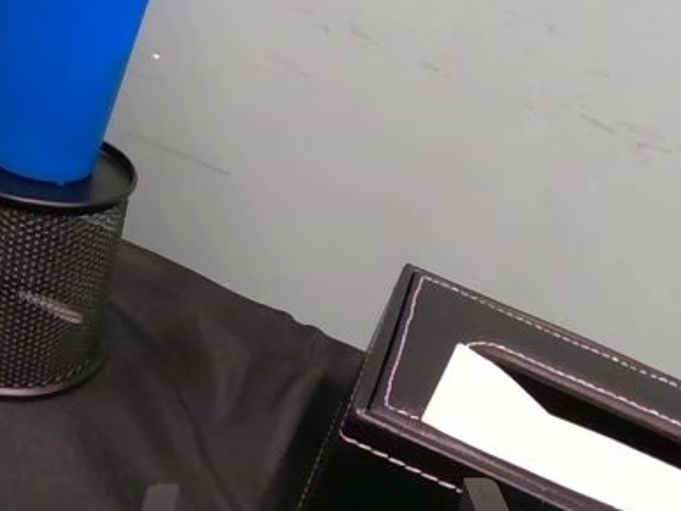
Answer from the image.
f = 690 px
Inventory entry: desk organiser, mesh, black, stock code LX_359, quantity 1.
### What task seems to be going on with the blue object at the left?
Possibly stacking it on the mesh holder

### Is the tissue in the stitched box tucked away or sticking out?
Sticking out of the slot

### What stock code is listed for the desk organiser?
The stock code listed is LX_359.

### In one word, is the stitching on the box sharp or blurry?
Sharp

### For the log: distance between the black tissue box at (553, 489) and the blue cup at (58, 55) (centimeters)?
Approx. 21.8 cm.

